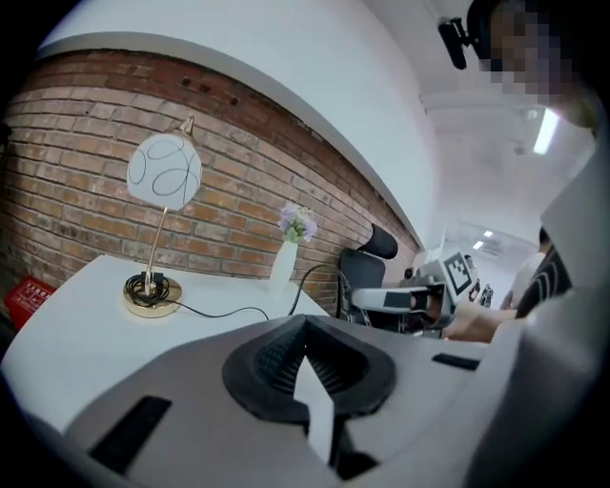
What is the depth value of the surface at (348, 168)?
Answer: around 73.3 cm
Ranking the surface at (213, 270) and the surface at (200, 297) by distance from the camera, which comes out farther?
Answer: the surface at (213, 270)
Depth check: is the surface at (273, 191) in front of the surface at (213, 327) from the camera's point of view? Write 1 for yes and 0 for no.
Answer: 0
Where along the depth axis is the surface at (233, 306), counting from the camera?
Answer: around 37.3 cm
